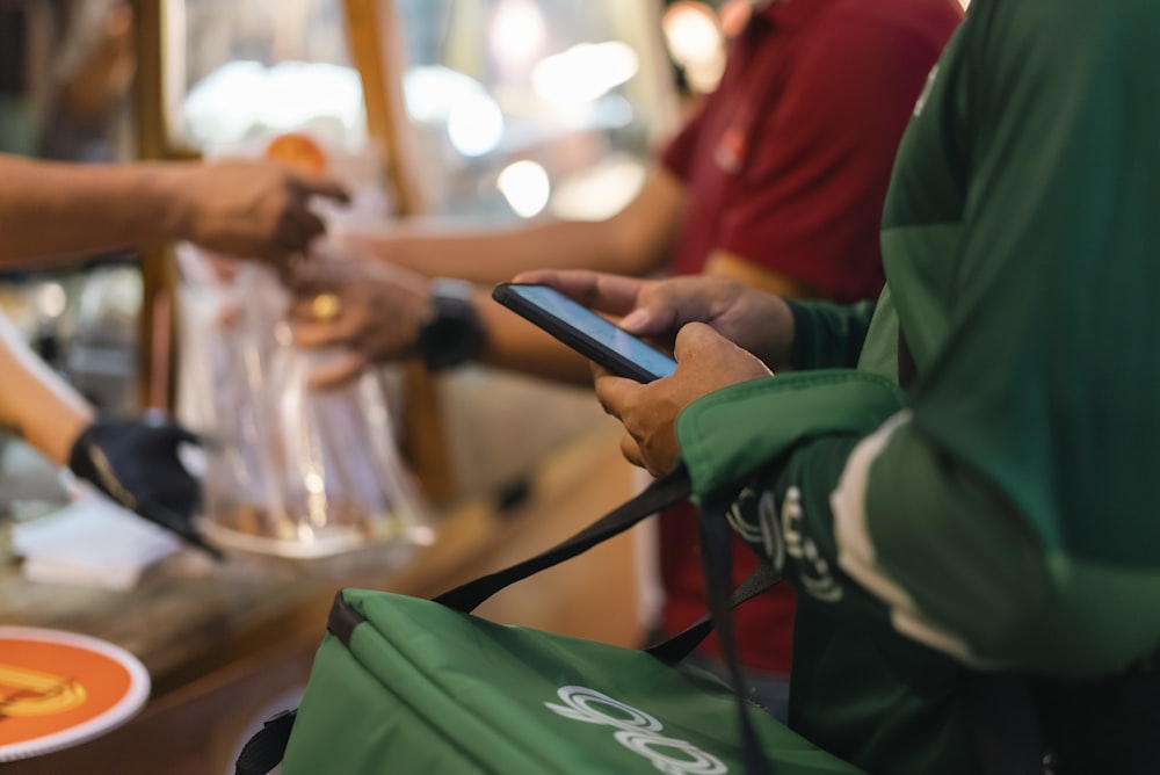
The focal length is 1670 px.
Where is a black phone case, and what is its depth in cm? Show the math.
Location: (572, 335)
Edges: (493, 289), (652, 381)
Apparent size = sqrt((652 - 493)**2 + (381 - 289)**2) = 184 px
Real size ~ 12.7 cm
Depth = focal length * real size / apparent size = 1670 * 12.7 / 184 = 115.3 cm
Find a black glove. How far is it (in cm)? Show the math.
Location: (143, 471)
Edges: (87, 427), (220, 553)
Apparent size = sqrt((220 - 87)**2 + (553 - 427)**2) = 183 px
Real size ~ 16.9 cm
Depth = focal length * real size / apparent size = 1670 * 16.9 / 183 = 154.2 cm
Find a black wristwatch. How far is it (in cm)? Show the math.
Location: (450, 326)
Edges: (444, 368), (456, 280)
Apparent size = sqrt((456 - 444)**2 + (368 - 280)**2) = 89 px
Real size ~ 9.4 cm
Depth = focal length * real size / apparent size = 1670 * 9.4 / 89 = 176.4 cm
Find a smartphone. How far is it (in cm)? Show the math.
Location: (585, 332)
Edges: (497, 285), (668, 374)
Apparent size = sqrt((668 - 497)**2 + (374 - 285)**2) = 193 px
Real size ~ 13.5 cm
Depth = focal length * real size / apparent size = 1670 * 13.5 / 193 = 116.8 cm
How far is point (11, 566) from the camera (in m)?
1.57
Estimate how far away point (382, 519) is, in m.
1.71
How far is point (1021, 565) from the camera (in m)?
0.94
